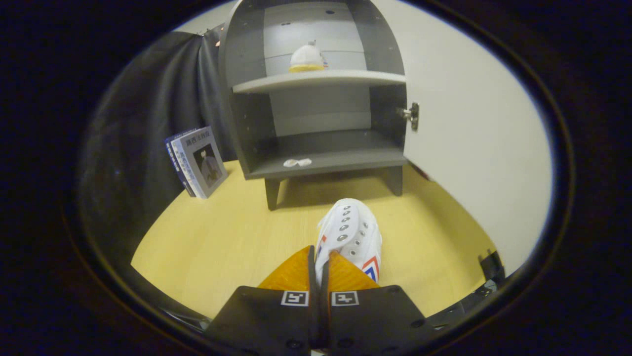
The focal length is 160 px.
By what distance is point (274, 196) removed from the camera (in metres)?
0.395

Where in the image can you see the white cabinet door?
[474,149]

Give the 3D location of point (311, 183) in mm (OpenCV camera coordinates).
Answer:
(-25, -4, 485)

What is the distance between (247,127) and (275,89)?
0.154 meters

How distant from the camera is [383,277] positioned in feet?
0.690

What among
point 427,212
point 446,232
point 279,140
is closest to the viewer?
point 446,232

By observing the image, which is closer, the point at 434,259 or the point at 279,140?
the point at 434,259

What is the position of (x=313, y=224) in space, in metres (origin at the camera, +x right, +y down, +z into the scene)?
(-0.014, 0.098, 0.338)

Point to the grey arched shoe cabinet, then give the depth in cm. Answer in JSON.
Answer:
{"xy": [316, 99], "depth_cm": 47.2}

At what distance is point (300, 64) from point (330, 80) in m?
0.095

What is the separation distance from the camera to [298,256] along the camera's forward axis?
0.125 m

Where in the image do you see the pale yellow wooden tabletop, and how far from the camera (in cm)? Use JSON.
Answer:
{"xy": [222, 247], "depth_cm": 28.3}

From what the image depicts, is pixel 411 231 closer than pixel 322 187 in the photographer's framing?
Yes

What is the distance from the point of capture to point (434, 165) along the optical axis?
22.0 centimetres

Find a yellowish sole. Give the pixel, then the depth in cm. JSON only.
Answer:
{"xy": [306, 68], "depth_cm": 20.5}

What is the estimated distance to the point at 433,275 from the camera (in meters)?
0.186

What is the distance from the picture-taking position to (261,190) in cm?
47.4

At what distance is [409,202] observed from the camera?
1.189 ft

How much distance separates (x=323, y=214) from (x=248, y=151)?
22.8cm

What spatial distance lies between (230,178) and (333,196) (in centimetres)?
41.8

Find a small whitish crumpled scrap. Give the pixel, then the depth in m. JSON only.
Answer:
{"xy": [300, 162], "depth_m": 0.326}

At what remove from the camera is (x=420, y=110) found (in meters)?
0.217
